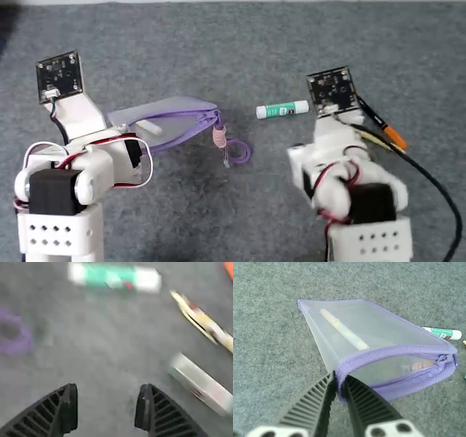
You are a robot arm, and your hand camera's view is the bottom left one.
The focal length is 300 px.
Set the gripper width for the green-and-white glue stick at column 114, row 277: how wide is it, in cm? No need to be exact. Format: JSON
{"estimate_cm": 2}
Tell me the distance from the viewpoint to the green-and-white glue stick at column 114, row 277. Use cm. No need to be exact. Format: JSON
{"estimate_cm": 28}
